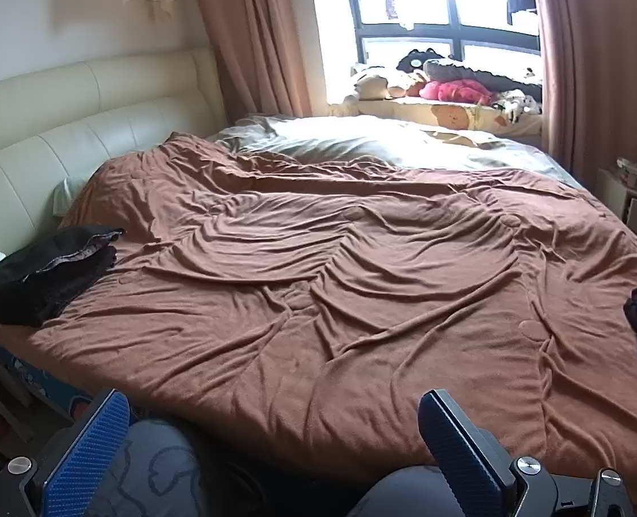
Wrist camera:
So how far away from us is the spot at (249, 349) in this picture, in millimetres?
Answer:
approximately 475 millimetres
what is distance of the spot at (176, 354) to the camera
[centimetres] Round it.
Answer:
approximately 46 centimetres
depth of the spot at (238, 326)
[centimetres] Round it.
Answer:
approximately 53 centimetres
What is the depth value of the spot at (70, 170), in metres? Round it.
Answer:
approximately 0.97 metres
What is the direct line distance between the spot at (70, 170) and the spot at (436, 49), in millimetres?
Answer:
approximately 2479 millimetres
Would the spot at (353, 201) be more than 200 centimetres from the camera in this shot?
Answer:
no
